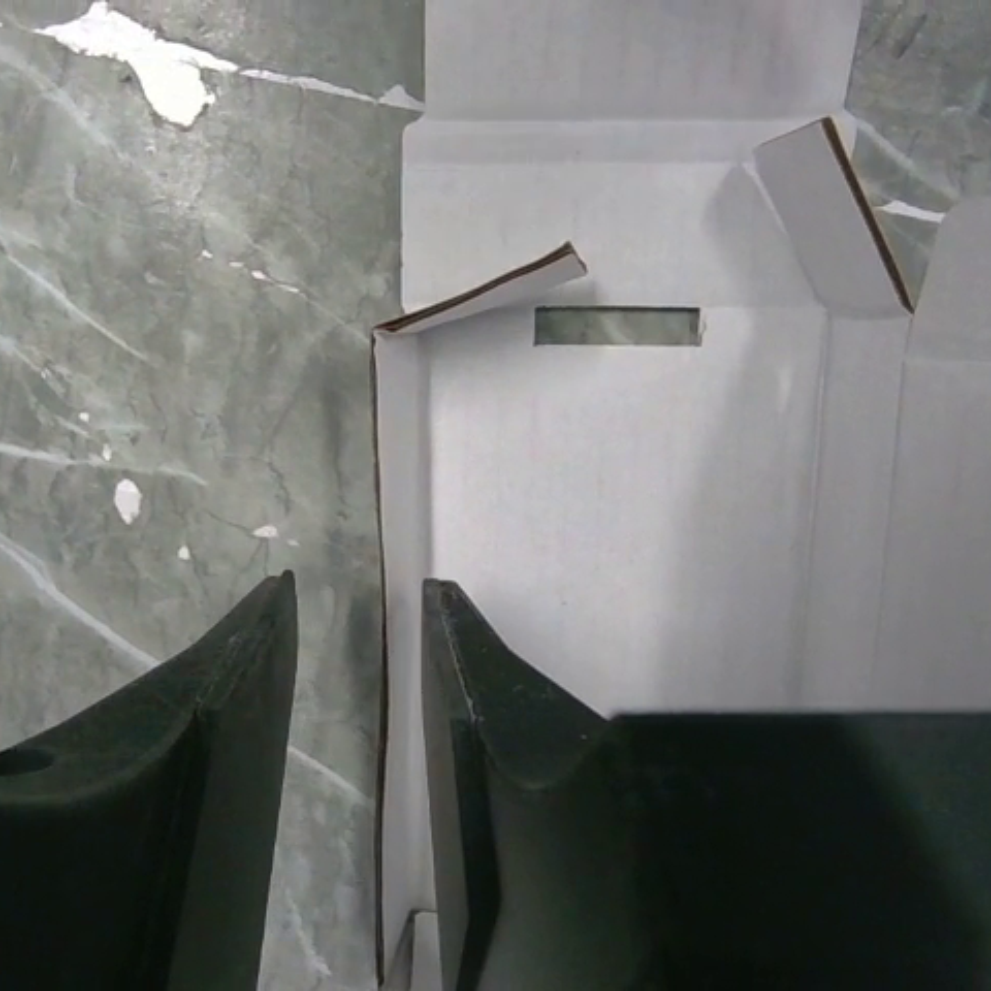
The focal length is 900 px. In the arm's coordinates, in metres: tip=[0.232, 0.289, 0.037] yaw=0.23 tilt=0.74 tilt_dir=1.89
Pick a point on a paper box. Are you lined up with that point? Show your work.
Paper box: pixel (868, 504)
Spot straight below the gripper: (377, 567)
Gap right in the picture ≈ 0.091 m
Gap up in the picture ≈ 0.013 m
Picture right, in the arm's axes = (cos(yaw), sin(yaw)) = (cos(0.23), sin(0.23)) = (0.974, 0.228)
Picture up, in the arm's axes = (-sin(yaw), cos(yaw)) = (-0.228, 0.974)
Move = gap right * picture right + gap up * picture up = 0.091 * (0.974, 0.228) + 0.013 * (-0.228, 0.974) = (0.086, 0.033) m
New position = tip + move = (0.232, 0.289) + (0.086, 0.033) = (0.318, 0.322) m
Distance to move = sqrt(0.086^2 + 0.033^2) = 0.092 m
Lined up (within 0.02 m)? 0.092 >= 0.02, so no
